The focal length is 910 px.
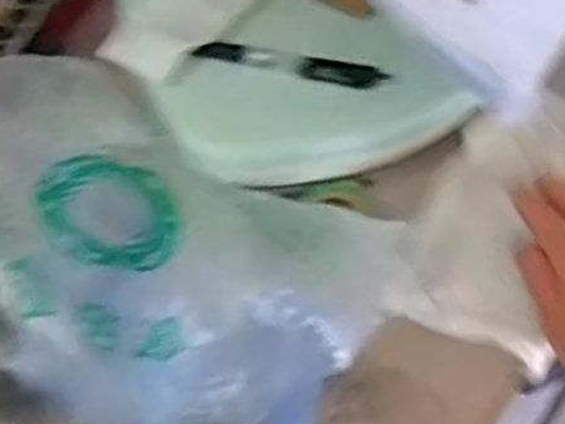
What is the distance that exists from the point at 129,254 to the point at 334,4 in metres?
0.245

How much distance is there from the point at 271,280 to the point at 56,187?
0.455 ft

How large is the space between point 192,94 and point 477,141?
208 millimetres

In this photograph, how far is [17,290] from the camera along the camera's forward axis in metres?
0.438

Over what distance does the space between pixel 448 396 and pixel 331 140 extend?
186mm

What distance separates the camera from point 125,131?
1.797 feet

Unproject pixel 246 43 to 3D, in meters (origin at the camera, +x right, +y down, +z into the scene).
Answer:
(-0.023, -0.108, 0.587)

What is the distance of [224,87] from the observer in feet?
1.887

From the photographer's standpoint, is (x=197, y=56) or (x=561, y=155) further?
(x=561, y=155)

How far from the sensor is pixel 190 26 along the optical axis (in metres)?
0.591

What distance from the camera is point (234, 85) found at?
0.575 metres

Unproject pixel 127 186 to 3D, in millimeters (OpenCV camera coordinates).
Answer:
(-76, -12, 447)

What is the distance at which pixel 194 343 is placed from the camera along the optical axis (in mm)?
483

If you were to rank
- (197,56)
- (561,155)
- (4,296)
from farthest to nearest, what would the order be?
(561,155), (197,56), (4,296)

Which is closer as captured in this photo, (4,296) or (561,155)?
(4,296)

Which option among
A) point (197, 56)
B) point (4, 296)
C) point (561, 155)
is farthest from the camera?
point (561, 155)

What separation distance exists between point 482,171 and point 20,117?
0.323 metres

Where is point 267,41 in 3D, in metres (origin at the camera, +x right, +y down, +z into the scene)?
(-0.009, -0.109, 0.583)

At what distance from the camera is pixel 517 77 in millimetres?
536

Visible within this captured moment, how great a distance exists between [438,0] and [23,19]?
0.264 meters

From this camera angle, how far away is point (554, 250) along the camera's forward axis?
1.989 ft

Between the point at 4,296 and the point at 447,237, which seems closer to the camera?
the point at 4,296

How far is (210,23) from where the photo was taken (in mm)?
590
